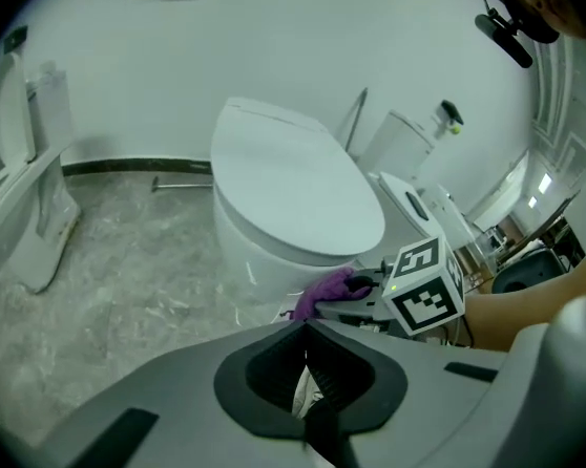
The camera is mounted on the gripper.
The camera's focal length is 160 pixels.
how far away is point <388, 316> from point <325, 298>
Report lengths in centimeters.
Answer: 10.2 centimeters
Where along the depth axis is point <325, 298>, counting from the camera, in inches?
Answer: 9.2 inches
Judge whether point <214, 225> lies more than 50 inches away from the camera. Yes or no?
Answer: No
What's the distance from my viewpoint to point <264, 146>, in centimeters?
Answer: 32.9 centimeters
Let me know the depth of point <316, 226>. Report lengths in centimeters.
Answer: 24.1 centimeters
